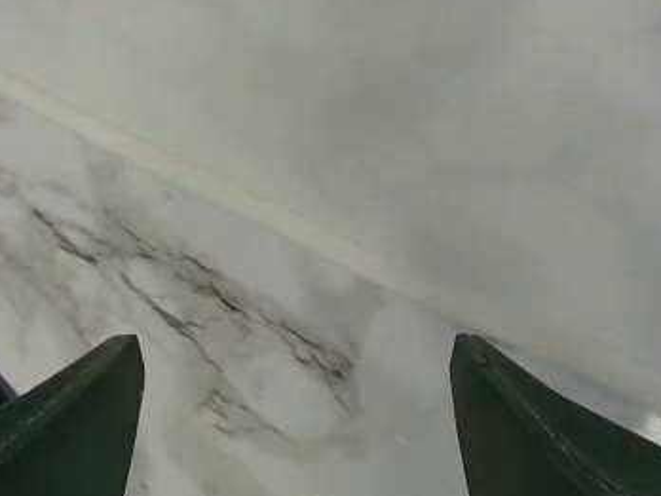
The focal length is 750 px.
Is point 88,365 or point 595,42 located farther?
point 595,42

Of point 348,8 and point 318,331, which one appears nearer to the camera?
point 348,8

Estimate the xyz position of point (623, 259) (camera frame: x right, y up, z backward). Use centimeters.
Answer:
(7.6, -0.3, -19.4)

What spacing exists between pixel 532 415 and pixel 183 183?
161 millimetres

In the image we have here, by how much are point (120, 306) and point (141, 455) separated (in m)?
0.057

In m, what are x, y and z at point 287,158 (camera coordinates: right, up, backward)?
(-0.013, 0.026, -0.221)

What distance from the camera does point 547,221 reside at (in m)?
0.198

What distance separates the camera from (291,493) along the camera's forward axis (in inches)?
9.82

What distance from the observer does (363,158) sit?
0.698 ft

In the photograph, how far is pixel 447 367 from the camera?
218 mm

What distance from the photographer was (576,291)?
7.87 inches

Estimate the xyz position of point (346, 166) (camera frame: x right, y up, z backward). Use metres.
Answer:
(0.005, 0.023, -0.215)

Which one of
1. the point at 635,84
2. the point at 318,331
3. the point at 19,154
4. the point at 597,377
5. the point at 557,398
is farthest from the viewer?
the point at 19,154

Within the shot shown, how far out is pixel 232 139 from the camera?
226mm

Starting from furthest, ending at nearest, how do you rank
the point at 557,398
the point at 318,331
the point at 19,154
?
the point at 19,154
the point at 318,331
the point at 557,398

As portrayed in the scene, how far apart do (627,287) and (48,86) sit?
0.624 ft

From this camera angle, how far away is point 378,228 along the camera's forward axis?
8.51 inches

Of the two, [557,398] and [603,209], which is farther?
[603,209]

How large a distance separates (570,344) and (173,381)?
0.132m

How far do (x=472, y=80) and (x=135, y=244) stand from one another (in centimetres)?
12.2

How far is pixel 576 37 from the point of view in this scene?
185 mm

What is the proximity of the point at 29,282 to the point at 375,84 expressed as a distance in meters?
0.149

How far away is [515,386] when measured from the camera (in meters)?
0.112
